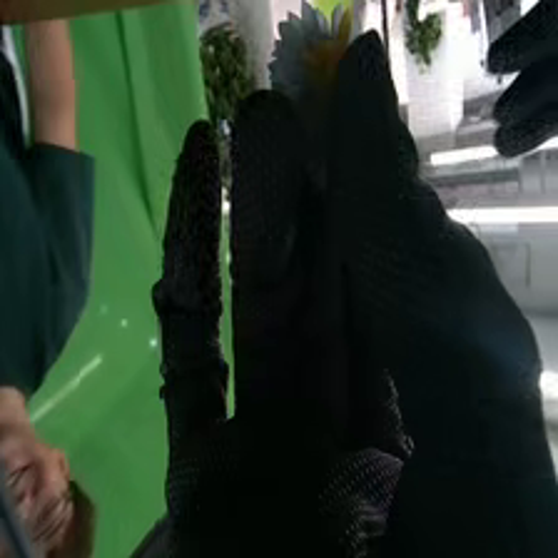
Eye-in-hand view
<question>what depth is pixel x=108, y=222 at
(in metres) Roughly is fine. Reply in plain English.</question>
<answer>The estimated depth of pixel x=108, y=222 from the camera is 1.11m.</answer>
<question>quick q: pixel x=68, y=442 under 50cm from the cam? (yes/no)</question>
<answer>No.</answer>
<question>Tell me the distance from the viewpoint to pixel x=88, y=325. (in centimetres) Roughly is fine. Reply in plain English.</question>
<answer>In this image, the depth of pixel x=88, y=325 is roughly 109cm.</answer>
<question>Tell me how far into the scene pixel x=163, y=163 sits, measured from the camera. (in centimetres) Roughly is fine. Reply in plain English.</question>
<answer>From the lens, pixel x=163, y=163 is about 127cm away.</answer>
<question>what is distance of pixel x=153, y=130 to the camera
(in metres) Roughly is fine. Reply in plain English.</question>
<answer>The camera is separated from pixel x=153, y=130 by 1.24m.</answer>
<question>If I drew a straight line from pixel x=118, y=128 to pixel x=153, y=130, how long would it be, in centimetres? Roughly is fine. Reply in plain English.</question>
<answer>The actual distance between pixel x=118, y=128 and pixel x=153, y=130 is close to 14cm.</answer>
